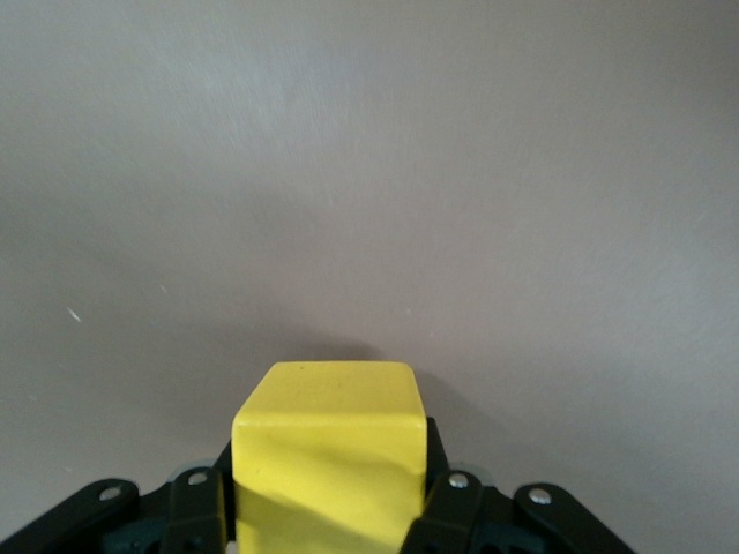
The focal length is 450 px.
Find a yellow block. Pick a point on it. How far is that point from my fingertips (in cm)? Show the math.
Where the fingertips would meet: pixel (342, 441), depth ≈ 16.4 cm
Yellow block: pixel (329, 435), depth ≈ 11.2 cm
Ahead = object depth − fingertip depth = 11.2 − 16.4 = -5.2 cm
Right of the fingertips ≈ 0.0 cm
Down from the fingertips ≈ -2.0 cm
Distance = √(ahead² + right² + down²) = √((-5.2)² + 0.0² + (-2.0)²) = 5.6 cm
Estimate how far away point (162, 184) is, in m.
0.178
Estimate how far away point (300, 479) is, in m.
0.114
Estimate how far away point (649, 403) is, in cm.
16.7
